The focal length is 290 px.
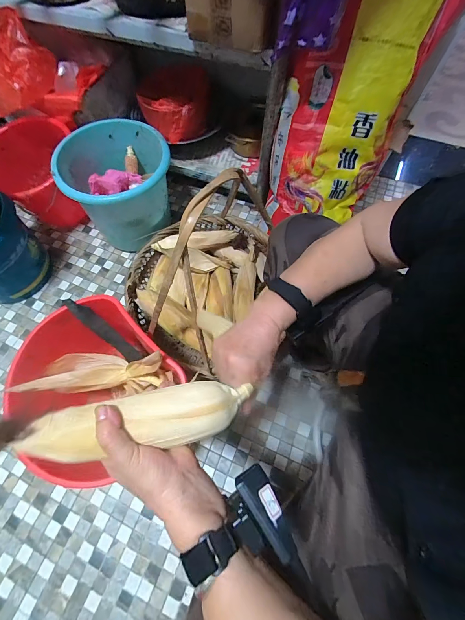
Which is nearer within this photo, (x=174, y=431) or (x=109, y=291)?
(x=174, y=431)

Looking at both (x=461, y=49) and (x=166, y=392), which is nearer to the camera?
(x=166, y=392)

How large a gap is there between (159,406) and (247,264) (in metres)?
0.582

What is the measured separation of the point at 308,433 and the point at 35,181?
43.99 inches

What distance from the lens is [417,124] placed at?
1.076 m

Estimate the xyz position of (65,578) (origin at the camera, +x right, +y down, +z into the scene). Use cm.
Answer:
(-34.3, 54.0, 61.7)

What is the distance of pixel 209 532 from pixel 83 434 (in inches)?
5.58

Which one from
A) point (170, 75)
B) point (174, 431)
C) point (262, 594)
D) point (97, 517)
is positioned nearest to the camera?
point (262, 594)

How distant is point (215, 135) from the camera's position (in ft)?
2.956

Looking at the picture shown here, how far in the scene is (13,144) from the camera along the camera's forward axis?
2.567ft

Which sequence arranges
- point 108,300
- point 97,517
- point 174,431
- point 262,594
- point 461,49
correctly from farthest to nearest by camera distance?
point 461,49 → point 97,517 → point 108,300 → point 174,431 → point 262,594

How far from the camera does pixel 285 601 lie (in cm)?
25.0

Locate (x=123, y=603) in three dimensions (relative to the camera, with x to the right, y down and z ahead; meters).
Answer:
(-0.218, 0.569, 0.606)

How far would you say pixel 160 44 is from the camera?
0.612 meters

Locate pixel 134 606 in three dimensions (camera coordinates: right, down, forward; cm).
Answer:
(-19.6, 57.1, 60.4)

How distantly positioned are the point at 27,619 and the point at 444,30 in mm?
1535

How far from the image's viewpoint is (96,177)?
74.8 centimetres

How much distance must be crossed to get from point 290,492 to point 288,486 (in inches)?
0.46

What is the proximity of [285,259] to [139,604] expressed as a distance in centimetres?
72.2

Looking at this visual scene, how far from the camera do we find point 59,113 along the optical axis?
0.744 m

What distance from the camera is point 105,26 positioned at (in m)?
0.604

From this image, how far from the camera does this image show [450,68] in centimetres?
117.4

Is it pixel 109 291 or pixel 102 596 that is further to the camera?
pixel 109 291
